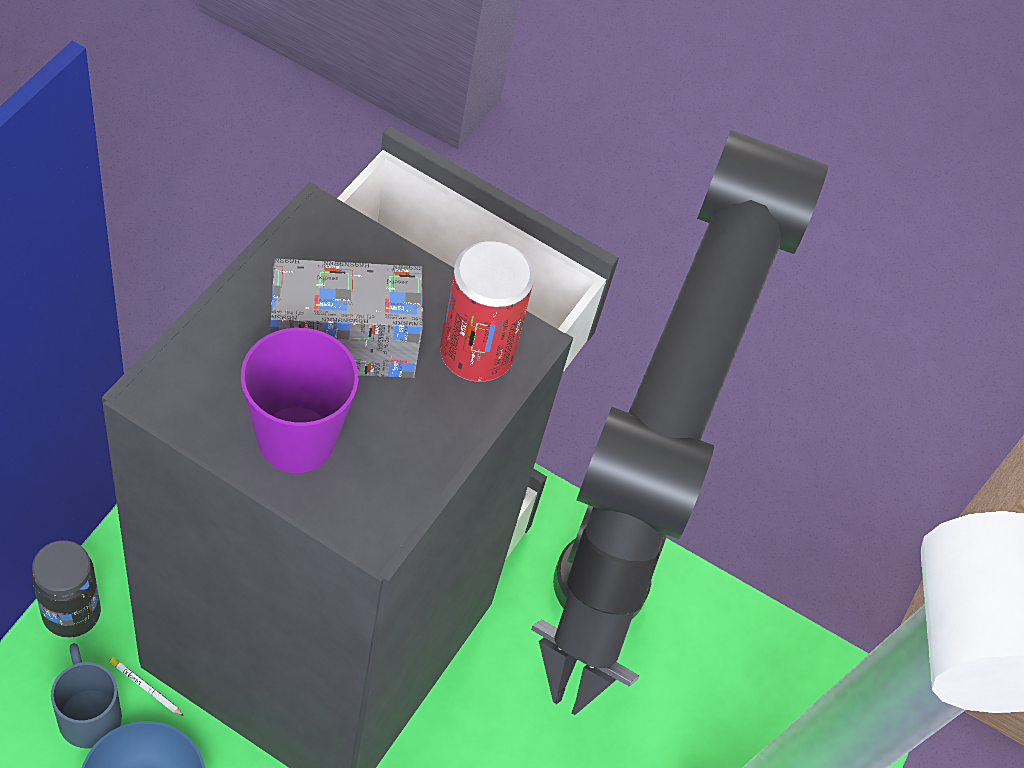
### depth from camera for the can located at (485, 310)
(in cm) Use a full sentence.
From where the picture was taken, the can located at (485, 310) is about 130 centimetres away.

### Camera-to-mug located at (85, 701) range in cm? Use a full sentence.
The mug located at (85, 701) appears at a camera distance of 177 centimetres.

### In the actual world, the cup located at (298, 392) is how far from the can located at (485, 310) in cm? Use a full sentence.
Taking depth into account, the cup located at (298, 392) and the can located at (485, 310) are 17 centimetres apart.

